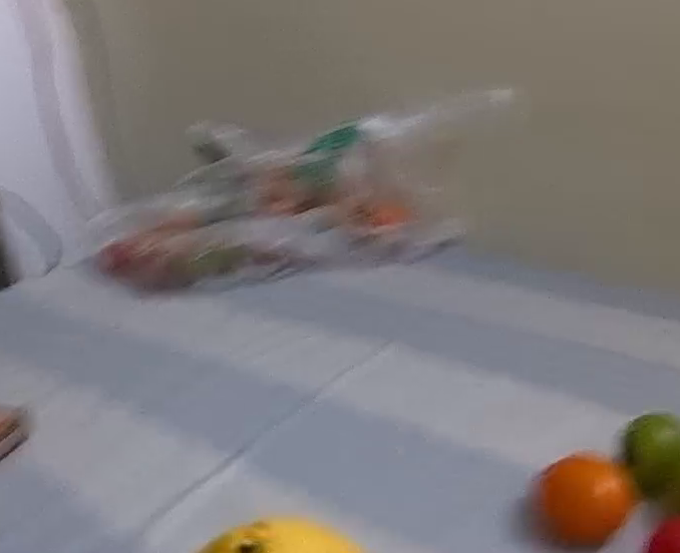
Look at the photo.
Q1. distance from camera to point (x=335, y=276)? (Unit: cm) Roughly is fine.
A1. Roughly 52 cm

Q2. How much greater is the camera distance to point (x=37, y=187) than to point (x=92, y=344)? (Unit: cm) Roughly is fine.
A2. Roughly 32 cm

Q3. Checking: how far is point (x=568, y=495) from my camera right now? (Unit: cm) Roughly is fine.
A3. Roughly 23 cm

